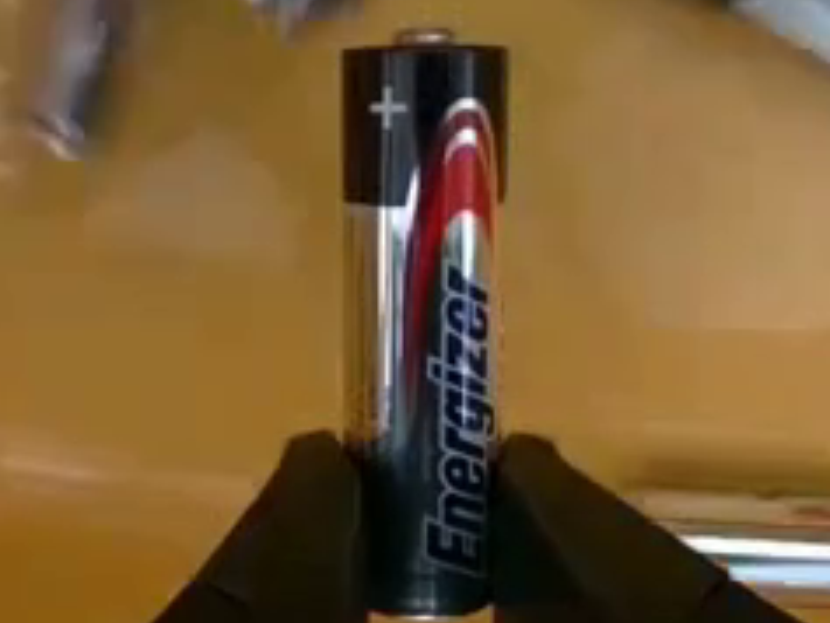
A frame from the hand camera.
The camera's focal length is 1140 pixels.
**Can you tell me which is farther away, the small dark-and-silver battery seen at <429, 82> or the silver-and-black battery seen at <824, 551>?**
Looks like the silver-and-black battery.

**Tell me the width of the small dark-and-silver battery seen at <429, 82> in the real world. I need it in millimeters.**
Somewhere near 13 mm.

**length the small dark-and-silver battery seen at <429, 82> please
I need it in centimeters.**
5 cm.

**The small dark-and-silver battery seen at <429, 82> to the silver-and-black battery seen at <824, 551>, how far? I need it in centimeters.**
8 cm or so.

